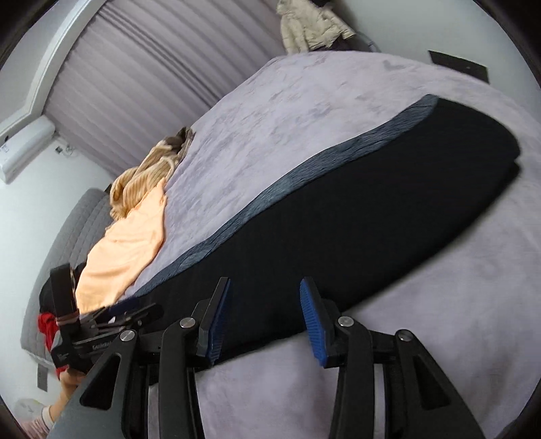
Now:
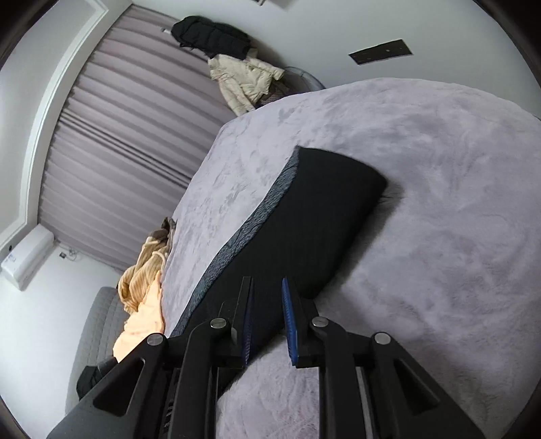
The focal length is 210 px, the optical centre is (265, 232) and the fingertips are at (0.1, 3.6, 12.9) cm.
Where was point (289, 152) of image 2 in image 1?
[412, 97]
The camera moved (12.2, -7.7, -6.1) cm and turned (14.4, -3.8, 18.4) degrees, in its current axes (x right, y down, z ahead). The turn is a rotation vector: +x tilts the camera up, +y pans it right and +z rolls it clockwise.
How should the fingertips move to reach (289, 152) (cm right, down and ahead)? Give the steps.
Match in image 1: (412, 97)
Lens distortion: too large to triangulate
Depth ≈ 29.9 cm
Right of the camera ≈ 3.7 cm
Down from the camera ≈ -12.0 cm
From the fingertips = (right, down, depth) - fingertips = (3.7, -12.0, 29.9) - (0.1, 3.6, 12.9) = (3.6, -15.6, 17.0) cm
Is that point where the fingertips would close? no
